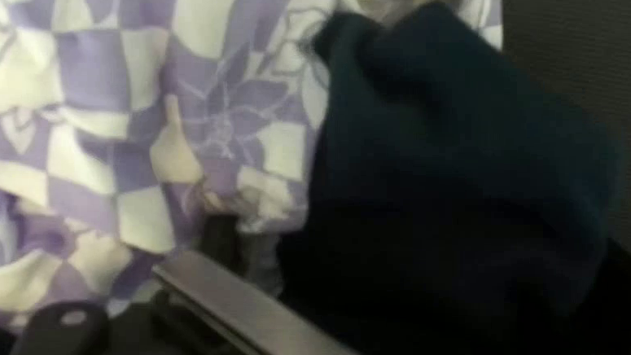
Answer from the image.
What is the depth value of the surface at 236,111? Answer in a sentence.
The depth is 14.1 cm.
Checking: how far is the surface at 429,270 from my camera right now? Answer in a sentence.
That's 13.5 cm.
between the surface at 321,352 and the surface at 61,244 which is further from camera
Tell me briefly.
The surface at 61,244, by depth.
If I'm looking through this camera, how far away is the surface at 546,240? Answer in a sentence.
It's about 13.3 cm away.
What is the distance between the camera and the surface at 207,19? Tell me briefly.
Somewhere near 13.5 cm.
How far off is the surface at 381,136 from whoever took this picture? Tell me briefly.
Around 13.2 cm.
